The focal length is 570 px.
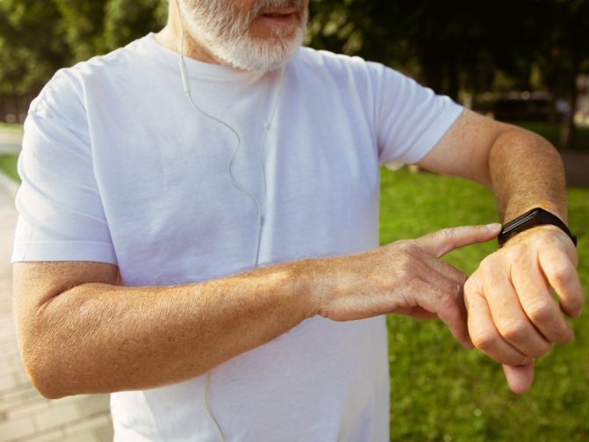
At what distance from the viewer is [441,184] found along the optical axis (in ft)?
40.8

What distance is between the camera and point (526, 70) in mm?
13422

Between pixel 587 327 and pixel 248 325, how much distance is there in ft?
15.2

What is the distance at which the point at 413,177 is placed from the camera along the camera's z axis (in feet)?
44.9

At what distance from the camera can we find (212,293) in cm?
118

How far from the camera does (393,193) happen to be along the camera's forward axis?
37.5 ft

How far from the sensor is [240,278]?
1.20 meters

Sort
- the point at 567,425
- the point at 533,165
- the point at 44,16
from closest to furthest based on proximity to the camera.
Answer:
the point at 533,165 < the point at 567,425 < the point at 44,16

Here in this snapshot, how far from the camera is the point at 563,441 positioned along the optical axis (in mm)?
3540

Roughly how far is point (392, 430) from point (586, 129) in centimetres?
3233

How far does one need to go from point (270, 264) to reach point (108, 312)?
1.54 ft

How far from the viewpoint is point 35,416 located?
4118 mm

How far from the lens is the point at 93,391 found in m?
1.25

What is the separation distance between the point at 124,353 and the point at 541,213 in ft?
3.16

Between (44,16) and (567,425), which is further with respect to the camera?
(44,16)

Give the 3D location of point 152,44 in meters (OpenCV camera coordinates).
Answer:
(-0.41, -0.51, 1.65)

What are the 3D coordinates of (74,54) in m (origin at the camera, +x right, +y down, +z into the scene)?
(-13.95, -10.51, 36.55)

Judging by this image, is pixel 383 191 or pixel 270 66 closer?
pixel 270 66

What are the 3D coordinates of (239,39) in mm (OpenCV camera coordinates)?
(-151, -496, 1570)

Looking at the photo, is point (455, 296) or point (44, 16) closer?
point (455, 296)

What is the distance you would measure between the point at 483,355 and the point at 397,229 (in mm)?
3932

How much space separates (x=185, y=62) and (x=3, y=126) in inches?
2521

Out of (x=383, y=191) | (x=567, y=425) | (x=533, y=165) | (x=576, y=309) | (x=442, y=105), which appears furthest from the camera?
(x=383, y=191)
